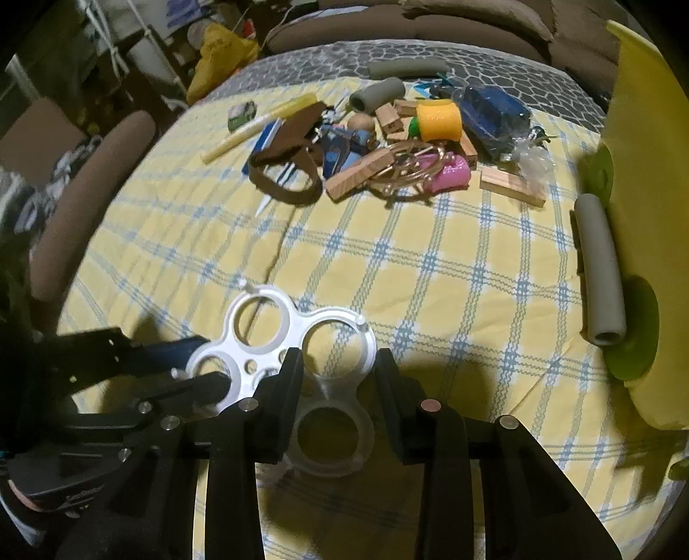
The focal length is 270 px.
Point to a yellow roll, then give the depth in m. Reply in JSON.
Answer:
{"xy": [439, 118], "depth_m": 0.143}

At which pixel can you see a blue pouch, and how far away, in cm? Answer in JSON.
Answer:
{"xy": [491, 112], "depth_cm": 13.3}

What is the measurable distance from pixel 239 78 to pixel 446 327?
57.6 cm

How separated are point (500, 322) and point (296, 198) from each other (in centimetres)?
14.9

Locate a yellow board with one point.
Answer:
(646, 215)

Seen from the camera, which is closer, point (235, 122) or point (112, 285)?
point (112, 285)

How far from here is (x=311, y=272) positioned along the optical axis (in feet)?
0.51

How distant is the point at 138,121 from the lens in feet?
1.88

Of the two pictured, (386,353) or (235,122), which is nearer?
(386,353)

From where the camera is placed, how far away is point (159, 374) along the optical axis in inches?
5.77

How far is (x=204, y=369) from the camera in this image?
140mm

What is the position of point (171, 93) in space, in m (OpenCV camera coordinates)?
(-0.845, -0.978, 0.874)

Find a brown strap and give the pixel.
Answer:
(283,181)

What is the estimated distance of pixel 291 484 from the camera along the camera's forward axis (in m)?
0.11

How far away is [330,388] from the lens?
0.406 feet

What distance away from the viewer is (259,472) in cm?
11.2

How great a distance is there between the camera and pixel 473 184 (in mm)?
161

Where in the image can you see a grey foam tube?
(600,275)

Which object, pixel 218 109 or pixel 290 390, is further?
pixel 218 109

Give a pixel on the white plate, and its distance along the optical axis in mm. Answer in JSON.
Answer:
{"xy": [258, 336], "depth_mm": 145}

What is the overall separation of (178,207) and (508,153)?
11.49 inches

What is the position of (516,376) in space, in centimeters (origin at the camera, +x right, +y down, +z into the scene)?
(8.9, 4.5, 10.5)

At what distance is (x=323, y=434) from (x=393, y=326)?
6.5 centimetres
